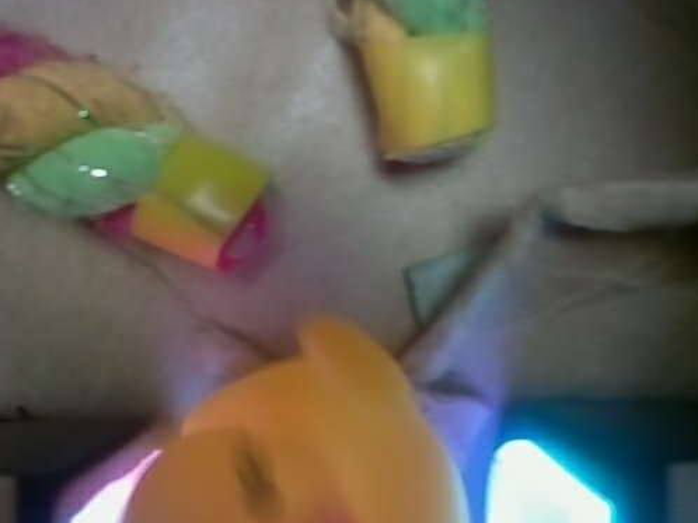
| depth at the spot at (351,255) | 52 mm. |
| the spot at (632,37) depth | 51 mm. |
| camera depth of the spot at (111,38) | 48 mm. |
